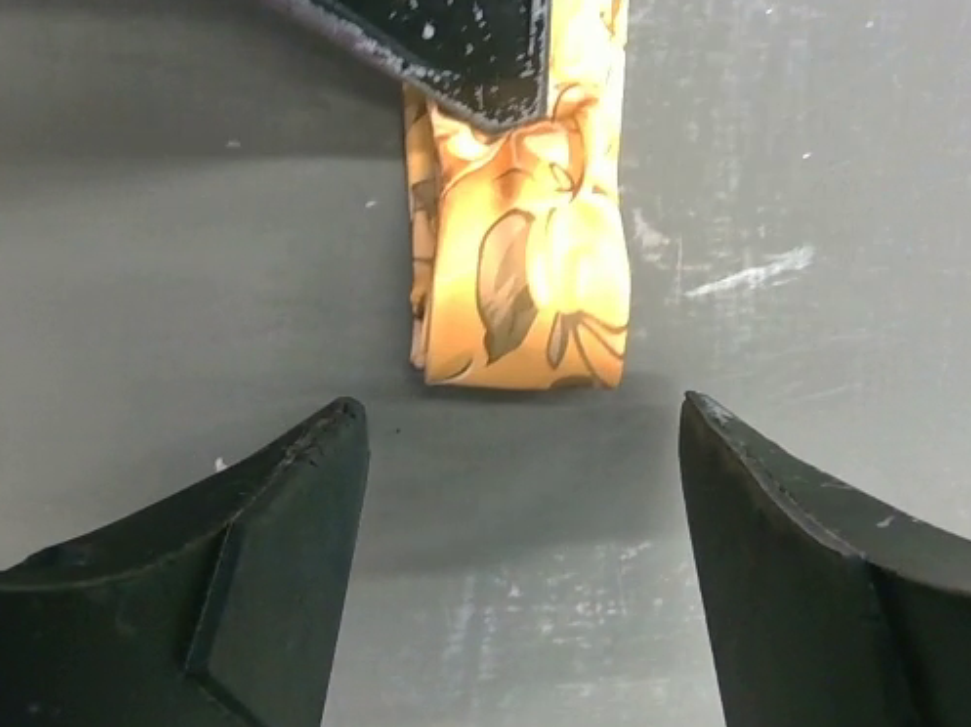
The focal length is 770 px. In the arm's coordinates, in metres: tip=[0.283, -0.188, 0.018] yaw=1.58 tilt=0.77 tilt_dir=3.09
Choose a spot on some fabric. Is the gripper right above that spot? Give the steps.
Fabric: pixel (520, 288)
Going straight down, the gripper lands at: (519, 407)
Error right in the picture ≈ -0.001 m
Error up in the picture ≈ 0.026 m
Picture right, in the arm's axes = (cos(yaw), sin(yaw)) = (cos(1.58), sin(1.58)) = (-0.009, 1.000)
Picture up, in the arm's axes = (-sin(yaw), cos(yaw)) = (-1.000, -0.009)
Move = error right · picture right + error up · picture up = -0.001 · (-0.009, 1.000) + 0.026 · (-1.000, -0.009) = (-0.026, -0.001) m
Goal = tip + move = (0.283, -0.188) + (-0.026, -0.001) = (0.257, -0.189) m
Length of the move = √((-0.026)² + (-0.001)²) = 0.026 m
Lined up (within 0.02 m)? 0.026 ≥ 0.02, so no
